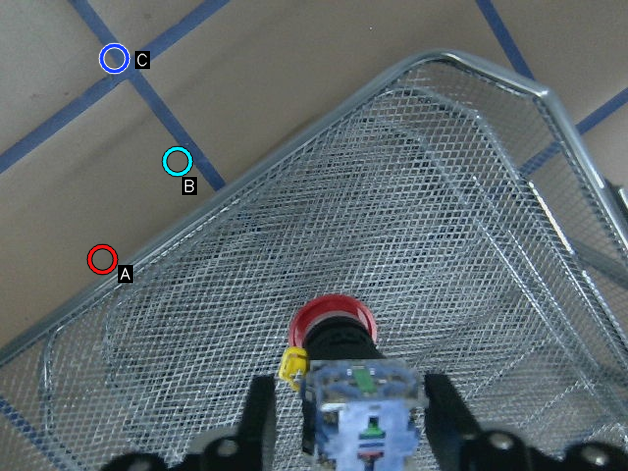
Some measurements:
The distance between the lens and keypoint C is 314 millimetres.
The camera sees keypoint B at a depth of 331 millimetres.
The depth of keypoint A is 337 millimetres.
